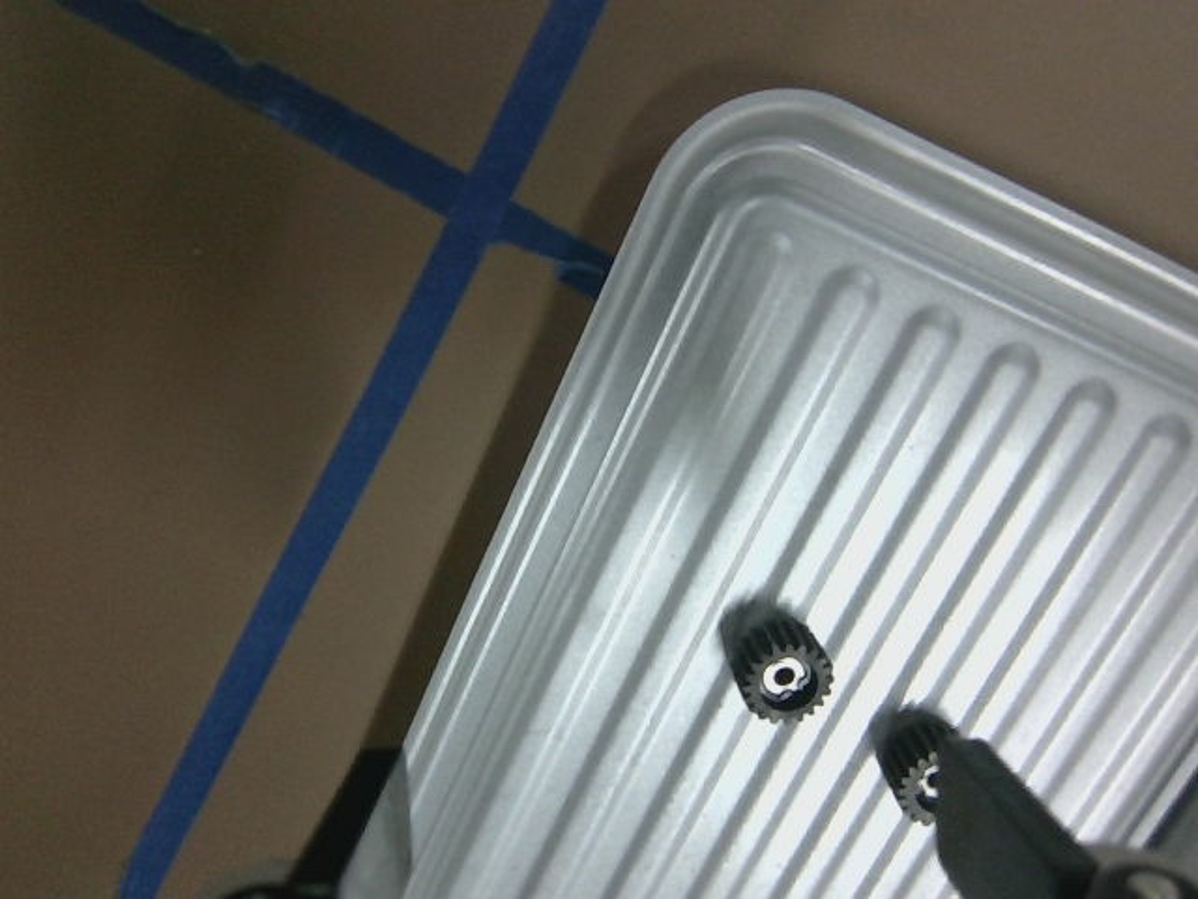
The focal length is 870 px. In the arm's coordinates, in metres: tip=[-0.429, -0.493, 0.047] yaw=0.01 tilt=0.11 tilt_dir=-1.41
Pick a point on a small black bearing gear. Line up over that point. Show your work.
Small black bearing gear: pixel (779, 663)
Spot straight below the gripper: (650, 654)
Offset right in the picture ~ 0.029 m
Offset up in the picture ~ 0.001 m
Picture right, in the arm's axes = (cos(yaw), sin(yaw)) = (cos(0.01), sin(0.01)) = (1.000, 0.010)
Picture up, in the arm's axes = (-sin(yaw), cos(yaw)) = (-0.010, 1.000)
Move = offset right * picture right + offset up * picture up = 0.029 * (1.000, 0.010) + 0.001 * (-0.010, 1.000) = (0.029, 0.001) m
Target = tip + move = (-0.429, -0.493) + (0.029, 0.001) = (-0.400, -0.492) m
Distance to move = sqrt(0.029**2 + 0.001**2) = 0.029 m
Lined up before the move (within 0.02 m)? 0.029 >= 0.02, so no
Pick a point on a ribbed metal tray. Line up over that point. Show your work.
Ribbed metal tray: pixel (880, 394)
Spot straight below the gripper: (650, 654)
Offset right in the picture ~ 0.051 m
Offset up in the picture ~ 0.062 m
Picture right, in the arm's axes = (cos(yaw), sin(yaw)) = (cos(0.01), sin(0.01)) = (1.000, 0.010)
Picture up, in the arm's axes = (-sin(yaw), cos(yaw)) = (-0.010, 1.000)
Move = offset right * picture right + offset up * picture up = 0.051 * (1.000, 0.010) + 0.062 * (-0.010, 1.000) = (0.050, 0.063) m
Target = tip + move = (-0.429, -0.493) + (0.050, 0.063) = (-0.379, -0.430) m
Distance to move = sqrt(0.050**2 + 0.063**2) = 0.080 m
Lined up before the move (within 0.02 m)? 0.080 >= 0.02, so no
